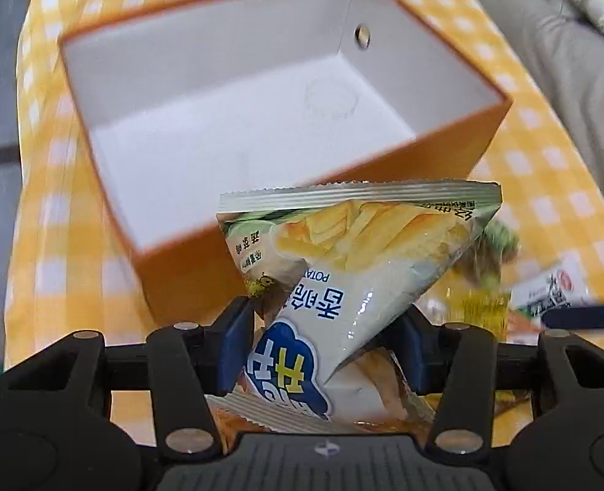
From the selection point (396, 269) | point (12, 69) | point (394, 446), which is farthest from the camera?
point (12, 69)

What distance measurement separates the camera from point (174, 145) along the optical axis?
392mm

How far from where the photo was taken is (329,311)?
0.126 metres

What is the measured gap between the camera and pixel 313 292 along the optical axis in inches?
5.13

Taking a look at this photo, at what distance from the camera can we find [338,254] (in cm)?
13.5

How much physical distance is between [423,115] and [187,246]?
282mm

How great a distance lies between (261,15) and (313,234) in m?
0.318

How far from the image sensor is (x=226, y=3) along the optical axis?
0.352 metres

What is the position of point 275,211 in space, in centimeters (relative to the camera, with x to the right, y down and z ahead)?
(-0.9, -1.1, 15.5)

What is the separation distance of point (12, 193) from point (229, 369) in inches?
35.02

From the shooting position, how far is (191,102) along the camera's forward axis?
0.417 m

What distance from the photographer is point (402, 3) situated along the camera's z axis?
0.369 metres

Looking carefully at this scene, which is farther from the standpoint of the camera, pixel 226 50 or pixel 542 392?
pixel 226 50

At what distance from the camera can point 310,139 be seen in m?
0.416

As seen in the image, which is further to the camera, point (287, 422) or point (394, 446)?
point (287, 422)

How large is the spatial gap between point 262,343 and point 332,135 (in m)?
0.322

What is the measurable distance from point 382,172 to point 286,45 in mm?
225

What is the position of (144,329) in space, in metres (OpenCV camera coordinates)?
(-0.111, 0.061, 0.309)

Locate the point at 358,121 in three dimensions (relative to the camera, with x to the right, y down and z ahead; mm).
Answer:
(55, -121, 437)

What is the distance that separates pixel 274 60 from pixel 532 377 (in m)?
0.419

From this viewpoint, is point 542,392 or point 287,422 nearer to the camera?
point 542,392

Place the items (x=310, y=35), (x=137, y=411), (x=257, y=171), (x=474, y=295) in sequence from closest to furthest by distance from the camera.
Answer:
(x=137, y=411) → (x=474, y=295) → (x=257, y=171) → (x=310, y=35)

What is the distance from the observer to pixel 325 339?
0.404 ft
